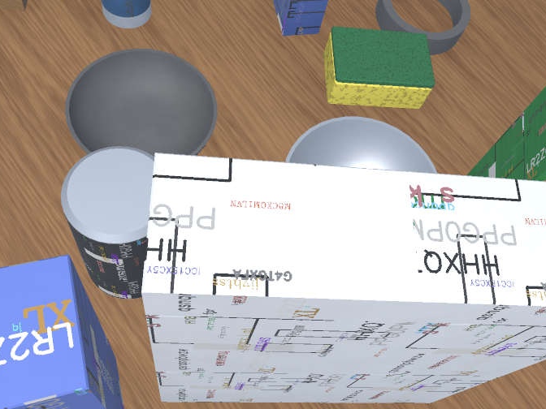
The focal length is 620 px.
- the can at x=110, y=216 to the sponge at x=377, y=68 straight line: 0.292 meters
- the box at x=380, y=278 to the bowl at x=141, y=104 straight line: 0.375 meters
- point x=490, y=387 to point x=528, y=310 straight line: 0.282 meters
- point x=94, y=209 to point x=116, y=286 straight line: 0.090 meters
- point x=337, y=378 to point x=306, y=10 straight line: 0.355 meters
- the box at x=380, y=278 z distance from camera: 0.220 meters
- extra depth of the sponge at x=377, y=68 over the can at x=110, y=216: 0.181 meters
